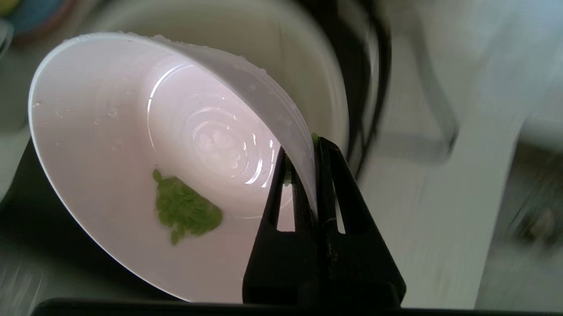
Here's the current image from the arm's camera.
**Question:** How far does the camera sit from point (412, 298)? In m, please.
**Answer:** Somewhere near 0.383 m.

